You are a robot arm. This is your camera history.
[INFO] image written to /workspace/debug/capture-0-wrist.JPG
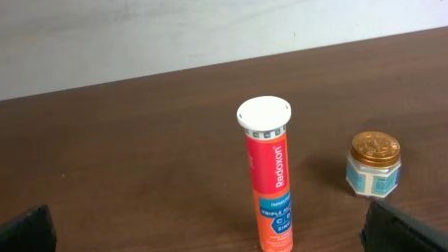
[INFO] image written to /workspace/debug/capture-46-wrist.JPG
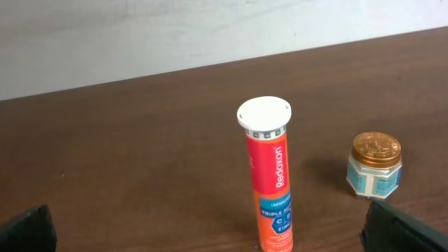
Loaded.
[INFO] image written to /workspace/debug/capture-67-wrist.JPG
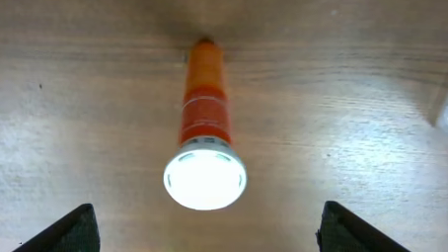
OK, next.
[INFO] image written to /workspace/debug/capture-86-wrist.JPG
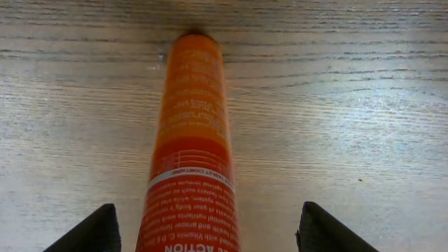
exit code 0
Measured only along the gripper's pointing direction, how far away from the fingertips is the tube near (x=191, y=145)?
~0.9 cm

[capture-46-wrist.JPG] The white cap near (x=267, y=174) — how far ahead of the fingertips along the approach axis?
~9.8 cm

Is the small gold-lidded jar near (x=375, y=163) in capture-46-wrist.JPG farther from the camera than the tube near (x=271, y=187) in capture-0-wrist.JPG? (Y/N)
Y

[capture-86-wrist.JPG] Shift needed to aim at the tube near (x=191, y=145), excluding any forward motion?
left 0.5 cm / up 2.0 cm

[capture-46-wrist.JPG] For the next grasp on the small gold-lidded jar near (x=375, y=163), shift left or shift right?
right

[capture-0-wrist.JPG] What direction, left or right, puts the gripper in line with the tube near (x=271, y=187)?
right

